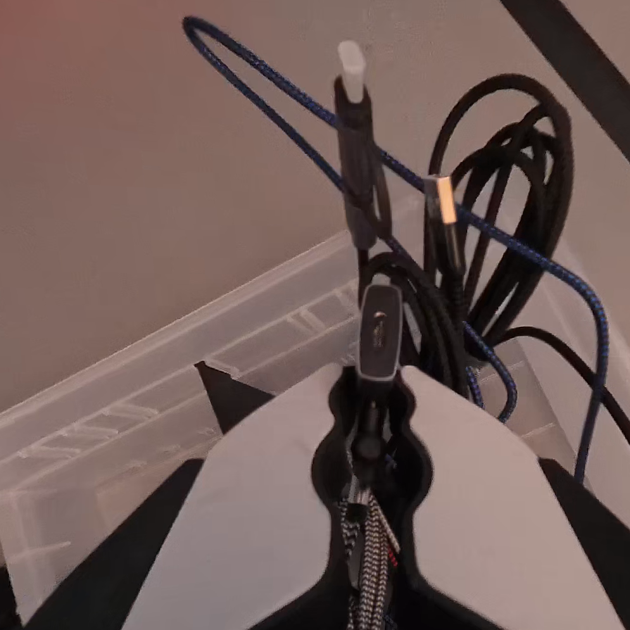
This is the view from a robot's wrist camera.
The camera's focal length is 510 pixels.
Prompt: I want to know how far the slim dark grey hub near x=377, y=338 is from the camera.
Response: I'd estimate 113 mm.

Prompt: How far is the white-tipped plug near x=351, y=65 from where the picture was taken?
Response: About 123 mm.

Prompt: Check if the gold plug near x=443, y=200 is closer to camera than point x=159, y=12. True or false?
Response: true

